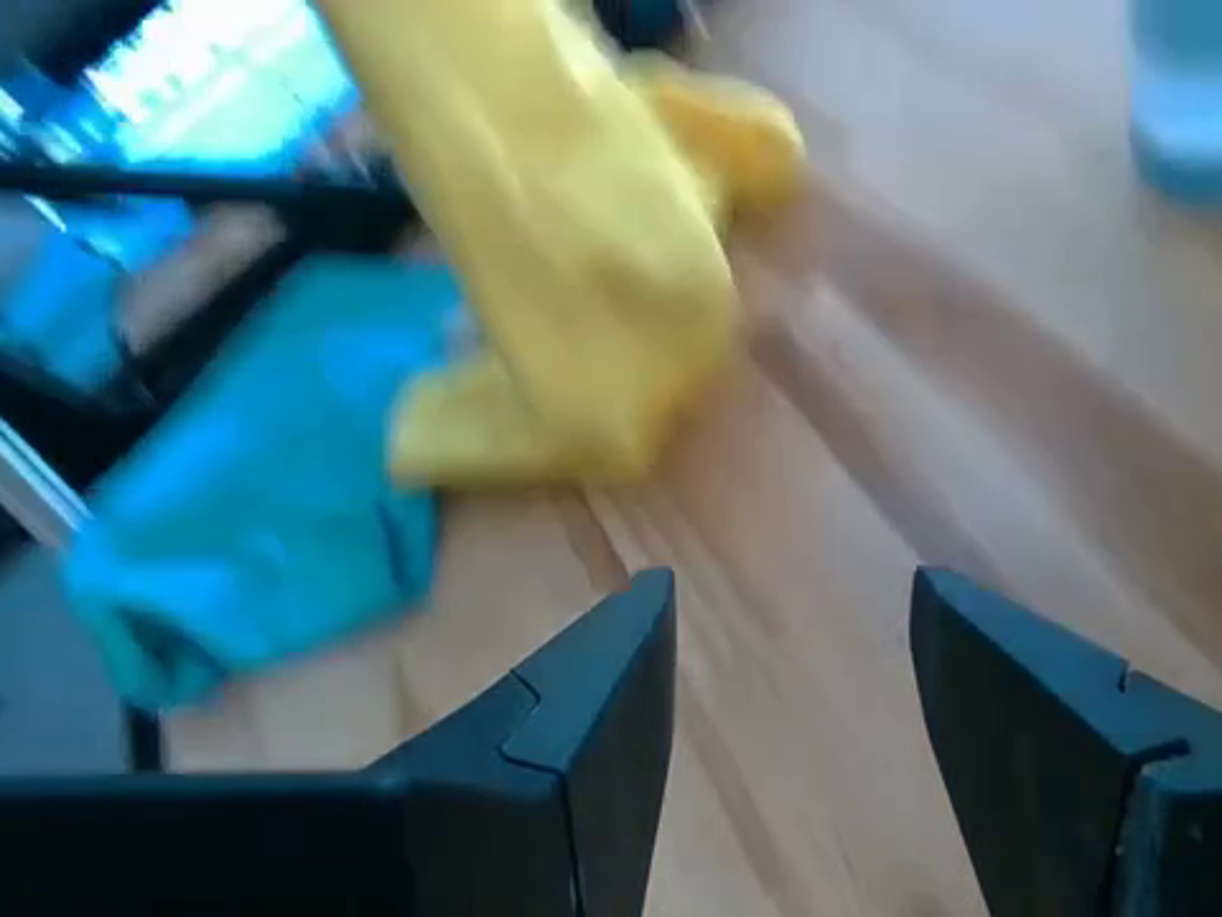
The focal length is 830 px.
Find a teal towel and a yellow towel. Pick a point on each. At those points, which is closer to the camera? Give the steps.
Teal towel: pixel (250, 548), depth ≈ 37.2 cm
Yellow towel: pixel (579, 161), depth ≈ 27.3 cm
Comparison: 27.3 < 37.2
Closer to the camera: yellow towel
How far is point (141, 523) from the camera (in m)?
0.38
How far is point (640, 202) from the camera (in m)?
0.28
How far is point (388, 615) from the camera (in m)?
0.35
